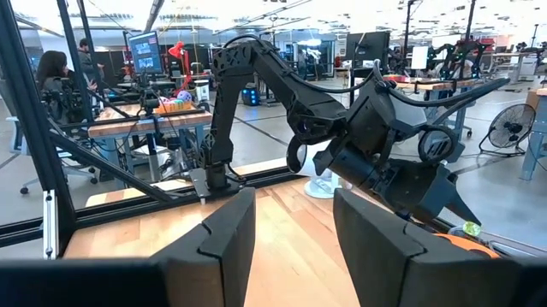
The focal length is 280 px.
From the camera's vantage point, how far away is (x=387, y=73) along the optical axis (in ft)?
12.374

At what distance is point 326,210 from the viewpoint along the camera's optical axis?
0.671 meters

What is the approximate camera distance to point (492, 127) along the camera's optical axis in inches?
127.52

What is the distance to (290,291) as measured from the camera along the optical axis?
0.446 metres

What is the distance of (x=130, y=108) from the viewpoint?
212.5 centimetres

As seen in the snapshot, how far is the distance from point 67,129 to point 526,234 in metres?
3.015

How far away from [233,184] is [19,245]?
1.593 feet

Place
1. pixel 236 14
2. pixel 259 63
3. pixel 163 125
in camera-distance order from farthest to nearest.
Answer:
1. pixel 236 14
2. pixel 163 125
3. pixel 259 63

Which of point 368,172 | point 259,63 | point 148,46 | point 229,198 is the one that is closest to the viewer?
point 368,172

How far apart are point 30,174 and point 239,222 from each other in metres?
4.125

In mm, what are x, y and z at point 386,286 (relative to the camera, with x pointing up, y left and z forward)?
(-33, -28, 70)

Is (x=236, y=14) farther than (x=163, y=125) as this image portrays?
Yes

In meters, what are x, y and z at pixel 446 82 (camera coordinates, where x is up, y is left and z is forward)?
(0.782, -1.902, 3.053)

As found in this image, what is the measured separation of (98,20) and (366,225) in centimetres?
576.8

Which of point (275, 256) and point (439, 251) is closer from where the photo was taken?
point (439, 251)

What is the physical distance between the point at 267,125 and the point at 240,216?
15.325 feet

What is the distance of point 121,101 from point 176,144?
0.933m

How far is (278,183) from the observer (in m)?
0.821

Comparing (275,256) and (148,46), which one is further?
(148,46)

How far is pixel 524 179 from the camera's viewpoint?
2578 millimetres

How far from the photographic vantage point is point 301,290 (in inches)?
17.58

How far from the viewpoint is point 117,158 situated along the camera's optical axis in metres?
1.762

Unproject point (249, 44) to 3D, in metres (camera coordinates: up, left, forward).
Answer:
(0.204, 0.045, 0.520)
